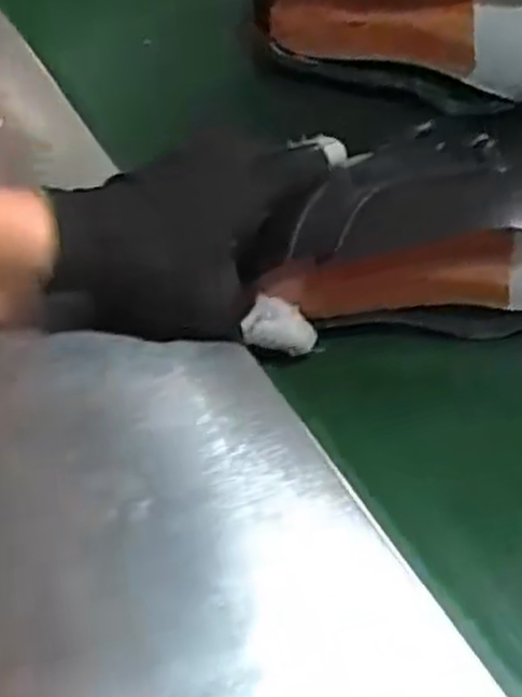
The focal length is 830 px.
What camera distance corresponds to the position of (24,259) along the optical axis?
1.210ft

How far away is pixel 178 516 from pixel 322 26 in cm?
33.6

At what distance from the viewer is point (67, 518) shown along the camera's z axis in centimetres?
38.4

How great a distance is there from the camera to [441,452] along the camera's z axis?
0.43m

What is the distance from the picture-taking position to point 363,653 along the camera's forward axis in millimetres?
357

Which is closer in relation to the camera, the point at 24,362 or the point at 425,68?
the point at 24,362

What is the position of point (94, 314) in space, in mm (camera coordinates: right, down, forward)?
(-87, -18, 429)

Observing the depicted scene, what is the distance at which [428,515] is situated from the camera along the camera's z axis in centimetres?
41.5

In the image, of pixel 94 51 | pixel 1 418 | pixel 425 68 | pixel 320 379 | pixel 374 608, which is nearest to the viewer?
pixel 374 608

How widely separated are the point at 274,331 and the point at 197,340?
4.1 cm

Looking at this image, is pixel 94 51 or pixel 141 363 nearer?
pixel 141 363

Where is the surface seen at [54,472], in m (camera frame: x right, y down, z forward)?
(-0.098, 0.058, 0.393)

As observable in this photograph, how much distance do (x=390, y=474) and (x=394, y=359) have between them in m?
0.06

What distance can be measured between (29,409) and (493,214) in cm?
24.6

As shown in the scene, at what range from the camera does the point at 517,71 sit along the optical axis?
1.734 ft

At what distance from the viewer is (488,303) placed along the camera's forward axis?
0.45 m

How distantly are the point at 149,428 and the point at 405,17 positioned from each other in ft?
1.02

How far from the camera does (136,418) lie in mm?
404

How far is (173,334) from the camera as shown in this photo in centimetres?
43.1

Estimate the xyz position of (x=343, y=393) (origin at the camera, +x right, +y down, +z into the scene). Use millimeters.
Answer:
(44, 24, 441)

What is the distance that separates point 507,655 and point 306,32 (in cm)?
39.3

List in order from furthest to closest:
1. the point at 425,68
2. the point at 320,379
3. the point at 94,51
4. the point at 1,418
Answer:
the point at 94,51 → the point at 425,68 → the point at 320,379 → the point at 1,418

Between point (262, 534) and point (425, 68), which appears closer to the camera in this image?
point (262, 534)
